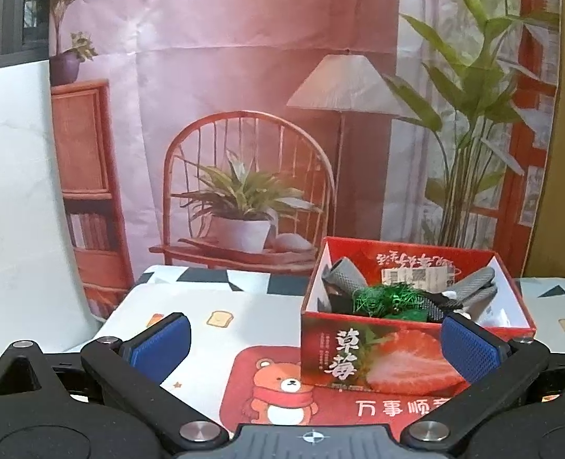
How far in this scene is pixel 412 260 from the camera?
2.055 ft

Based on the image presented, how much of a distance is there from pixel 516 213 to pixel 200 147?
0.749m

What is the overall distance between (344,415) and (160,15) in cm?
82.7

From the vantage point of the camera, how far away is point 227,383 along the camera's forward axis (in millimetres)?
513

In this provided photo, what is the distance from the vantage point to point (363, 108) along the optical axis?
757 millimetres

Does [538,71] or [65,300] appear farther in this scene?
[65,300]

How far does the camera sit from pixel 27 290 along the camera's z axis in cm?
106.4

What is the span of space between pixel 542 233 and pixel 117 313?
0.951m

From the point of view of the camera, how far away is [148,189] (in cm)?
89.5

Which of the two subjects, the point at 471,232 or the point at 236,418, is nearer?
the point at 236,418

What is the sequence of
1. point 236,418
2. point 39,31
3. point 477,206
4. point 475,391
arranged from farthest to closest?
point 39,31 > point 477,206 > point 236,418 > point 475,391

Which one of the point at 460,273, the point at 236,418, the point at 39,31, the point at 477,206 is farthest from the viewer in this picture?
the point at 39,31

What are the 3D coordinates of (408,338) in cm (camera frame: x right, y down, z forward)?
(15.0, 13.3, 43.7)

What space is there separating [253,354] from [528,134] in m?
0.725

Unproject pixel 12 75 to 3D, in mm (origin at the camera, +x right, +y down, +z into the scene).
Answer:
(-832, -450, 888)

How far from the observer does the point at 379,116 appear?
29.84 inches

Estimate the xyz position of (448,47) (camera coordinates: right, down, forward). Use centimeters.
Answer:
(33.5, -37.3, 67.3)

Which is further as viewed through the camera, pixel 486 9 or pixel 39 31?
pixel 39 31

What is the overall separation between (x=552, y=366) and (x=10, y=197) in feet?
4.241

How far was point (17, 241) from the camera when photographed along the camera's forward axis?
1018 millimetres

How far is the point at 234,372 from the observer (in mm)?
535

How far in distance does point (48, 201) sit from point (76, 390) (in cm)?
124.0

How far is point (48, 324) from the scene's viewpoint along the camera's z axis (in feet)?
3.712
